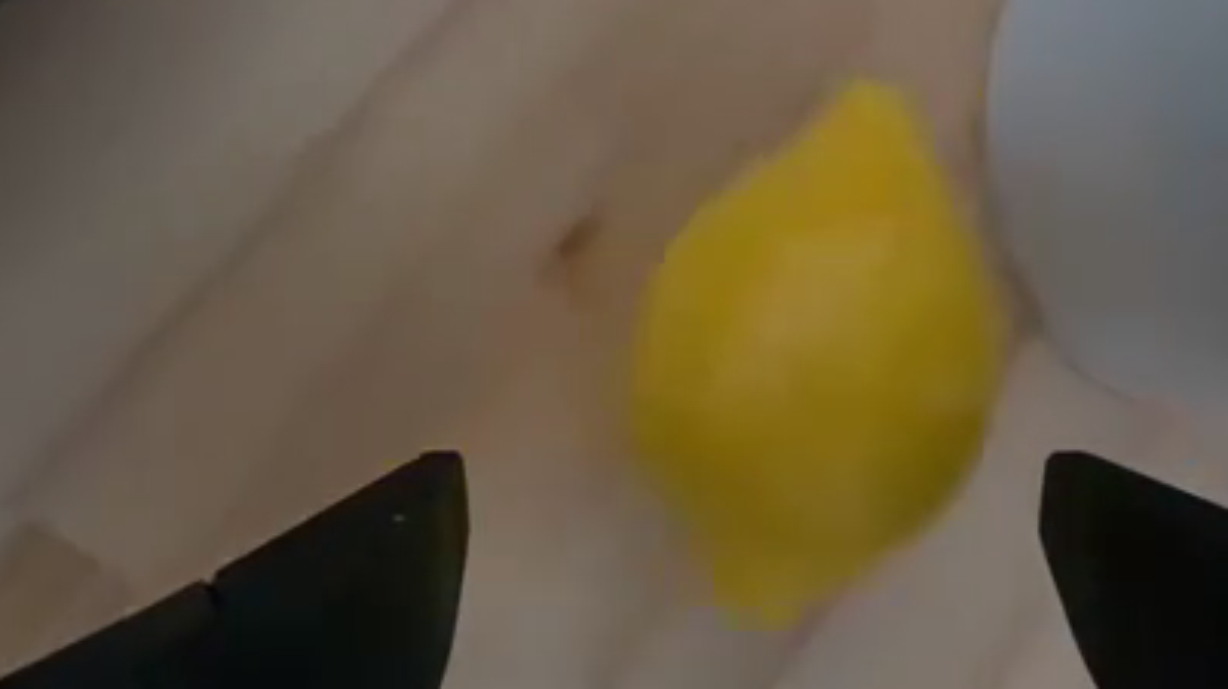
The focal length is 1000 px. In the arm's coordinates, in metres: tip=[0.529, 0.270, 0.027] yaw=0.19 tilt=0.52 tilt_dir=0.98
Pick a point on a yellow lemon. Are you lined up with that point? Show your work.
Yellow lemon: pixel (816, 356)
Spot straight below the gripper: (733, 498)
Offset right in the picture ≈ 0.008 m
Offset up in the picture ≈ 0.017 m
Picture right, in the arm's axes = (cos(yaw), sin(yaw)) = (cos(0.19), sin(0.19)) = (0.982, 0.189)
Picture up, in the arm's axes = (-sin(yaw), cos(yaw)) = (-0.189, 0.982)
Move = offset right × picture right + offset up × picture up = 0.008 × (0.982, 0.189) + 0.017 × (-0.189, 0.982) = (0.005, 0.018) m
New position = tip + move = (0.529, 0.270) + (0.005, 0.018) = (0.534, 0.288) m
Length of the move = √(0.005² + 0.018²) = 0.019 m
Lined up (within 0.02 m)? 0.019 < 0.02, so yes
